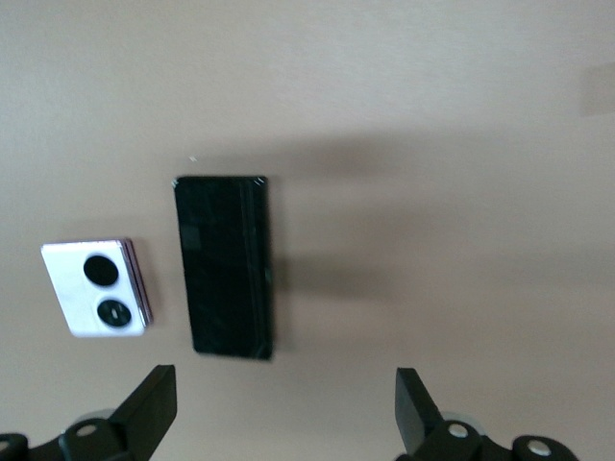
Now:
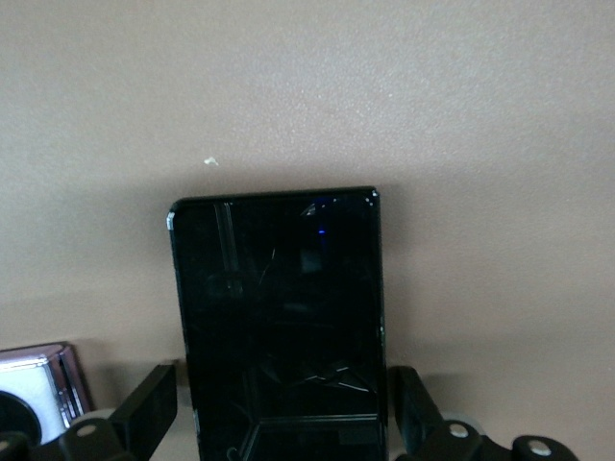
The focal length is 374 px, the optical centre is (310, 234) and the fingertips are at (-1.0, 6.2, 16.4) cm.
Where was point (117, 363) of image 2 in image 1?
[152, 252]
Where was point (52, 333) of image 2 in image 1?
[120, 231]
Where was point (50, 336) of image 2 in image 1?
[119, 232]
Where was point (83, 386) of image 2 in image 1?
[136, 262]
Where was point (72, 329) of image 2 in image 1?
[130, 230]
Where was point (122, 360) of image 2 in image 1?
[154, 251]
